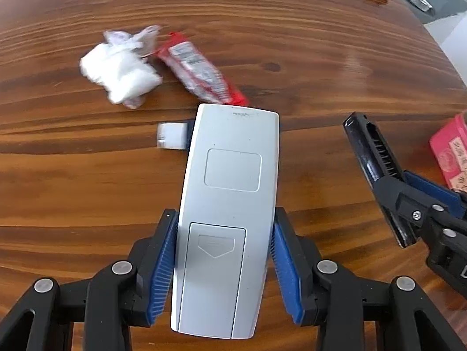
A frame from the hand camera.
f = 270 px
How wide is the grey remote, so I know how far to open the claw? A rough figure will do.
Around 4 cm across.

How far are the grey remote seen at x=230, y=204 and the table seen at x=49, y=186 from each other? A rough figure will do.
About 17 cm apart.

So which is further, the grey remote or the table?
The table, I'd say.

